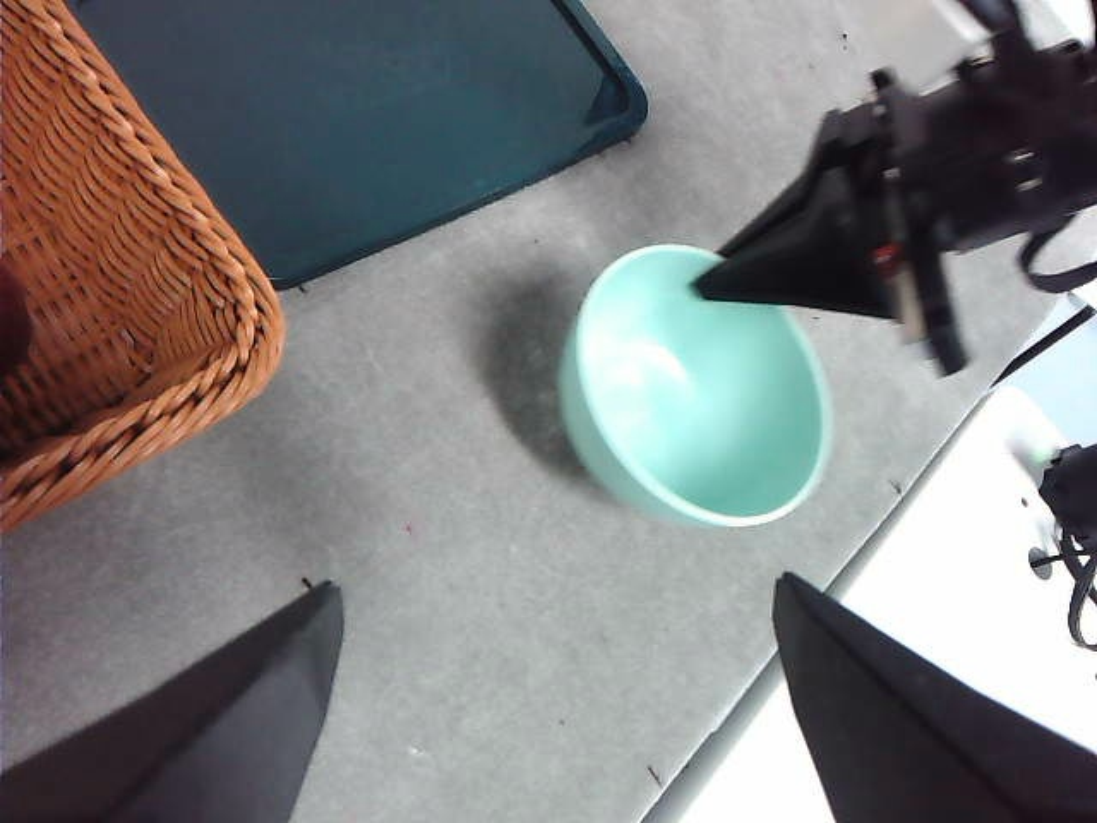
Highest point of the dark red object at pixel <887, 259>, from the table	0.133 m
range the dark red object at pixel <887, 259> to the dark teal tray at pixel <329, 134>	0.245 m
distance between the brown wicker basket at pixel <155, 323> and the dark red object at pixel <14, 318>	0.046 m
